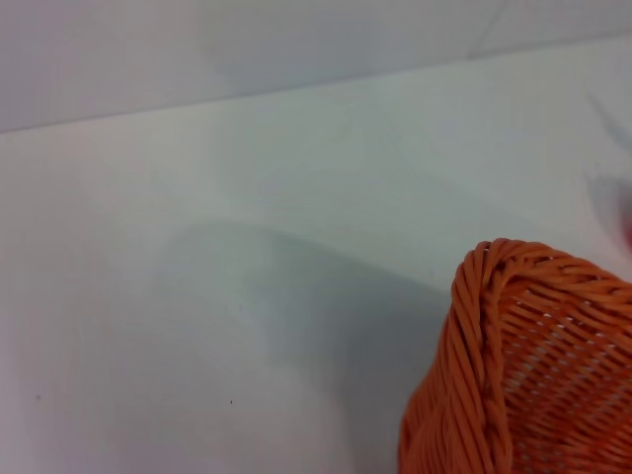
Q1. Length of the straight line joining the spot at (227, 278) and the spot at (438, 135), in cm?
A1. 19.9 centimeters

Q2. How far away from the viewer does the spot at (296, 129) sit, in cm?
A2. 38.7 centimeters

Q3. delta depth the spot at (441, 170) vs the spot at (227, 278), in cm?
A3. 9.6 centimeters

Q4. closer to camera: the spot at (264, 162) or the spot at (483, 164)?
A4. the spot at (264, 162)

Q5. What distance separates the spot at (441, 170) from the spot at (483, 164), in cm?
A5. 3.7 centimeters

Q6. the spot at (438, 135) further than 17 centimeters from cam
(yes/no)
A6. yes

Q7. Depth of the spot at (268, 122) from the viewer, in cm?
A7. 38.5 centimeters

